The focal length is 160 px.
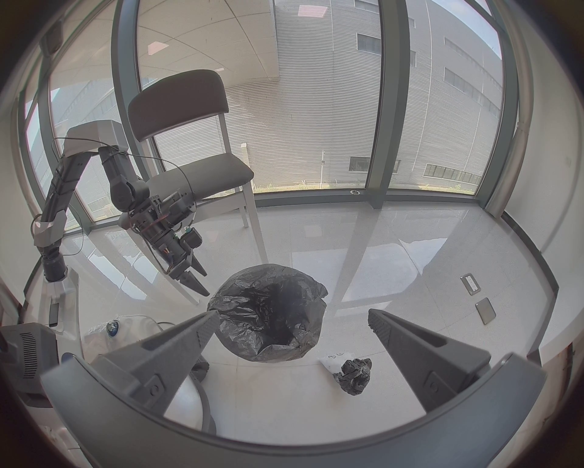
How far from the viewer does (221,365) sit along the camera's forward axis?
0.40 meters

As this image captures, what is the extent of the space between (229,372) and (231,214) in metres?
0.89

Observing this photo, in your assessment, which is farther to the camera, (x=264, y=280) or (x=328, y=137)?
(x=328, y=137)

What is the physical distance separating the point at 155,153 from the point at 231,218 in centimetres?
69.8

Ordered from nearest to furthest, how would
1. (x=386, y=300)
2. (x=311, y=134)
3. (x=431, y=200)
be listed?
1. (x=386, y=300)
2. (x=311, y=134)
3. (x=431, y=200)

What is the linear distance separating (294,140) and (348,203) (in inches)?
21.58

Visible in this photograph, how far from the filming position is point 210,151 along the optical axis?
83.6cm

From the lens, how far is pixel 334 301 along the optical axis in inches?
22.15

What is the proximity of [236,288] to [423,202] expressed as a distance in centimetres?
146.4

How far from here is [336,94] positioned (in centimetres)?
68.0

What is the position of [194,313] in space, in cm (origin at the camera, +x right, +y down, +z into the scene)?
(-40.1, 32.1, 53.9)

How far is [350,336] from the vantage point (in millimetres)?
461

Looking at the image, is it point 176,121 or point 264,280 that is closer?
point 264,280

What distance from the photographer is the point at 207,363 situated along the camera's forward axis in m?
0.36

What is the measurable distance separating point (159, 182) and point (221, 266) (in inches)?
17.74

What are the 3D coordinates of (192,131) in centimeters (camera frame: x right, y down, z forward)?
(-59.9, -61.3, 74.0)

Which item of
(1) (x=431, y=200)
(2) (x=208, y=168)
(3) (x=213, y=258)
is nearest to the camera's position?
(2) (x=208, y=168)

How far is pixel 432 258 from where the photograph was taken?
0.66 metres

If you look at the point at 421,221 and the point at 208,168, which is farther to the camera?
the point at 421,221

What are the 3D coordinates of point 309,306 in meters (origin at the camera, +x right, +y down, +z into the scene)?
(0.038, 0.152, 0.314)

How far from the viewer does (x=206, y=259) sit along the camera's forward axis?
2.413 ft

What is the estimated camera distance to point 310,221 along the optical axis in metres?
0.92

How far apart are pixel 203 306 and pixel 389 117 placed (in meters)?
1.29
